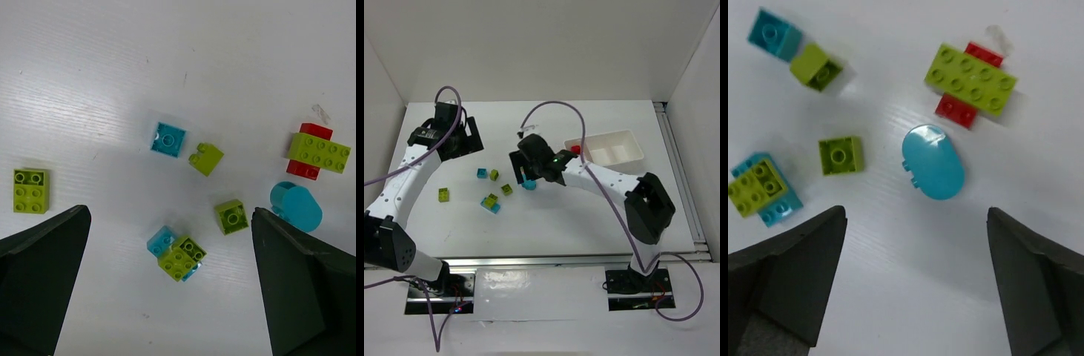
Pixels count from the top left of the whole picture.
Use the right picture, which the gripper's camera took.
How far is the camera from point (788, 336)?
0.304 feet

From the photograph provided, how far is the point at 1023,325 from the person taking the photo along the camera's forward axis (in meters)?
0.090

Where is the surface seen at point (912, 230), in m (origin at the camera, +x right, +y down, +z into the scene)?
(0.007, 0.048, 0.271)

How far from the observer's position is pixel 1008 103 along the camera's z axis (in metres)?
0.246

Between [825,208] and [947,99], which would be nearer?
[947,99]

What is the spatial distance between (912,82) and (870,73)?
39mm

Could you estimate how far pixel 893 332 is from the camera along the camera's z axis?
0.285 meters

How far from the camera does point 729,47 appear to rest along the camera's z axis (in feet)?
0.932

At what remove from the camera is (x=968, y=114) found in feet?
0.766

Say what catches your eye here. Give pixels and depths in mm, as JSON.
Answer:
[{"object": "rounded cyan brick", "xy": [933, 161], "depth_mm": 231}]

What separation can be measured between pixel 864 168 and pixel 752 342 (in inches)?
7.96

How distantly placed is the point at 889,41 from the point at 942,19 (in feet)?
0.165

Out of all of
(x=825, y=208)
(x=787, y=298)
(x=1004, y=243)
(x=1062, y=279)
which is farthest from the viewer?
(x=825, y=208)

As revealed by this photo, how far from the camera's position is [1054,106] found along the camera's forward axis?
240mm

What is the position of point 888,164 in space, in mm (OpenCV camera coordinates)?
(-15, -13, 269)

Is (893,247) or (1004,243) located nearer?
(1004,243)

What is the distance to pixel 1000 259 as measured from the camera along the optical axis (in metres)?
0.118

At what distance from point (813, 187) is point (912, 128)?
0.115m
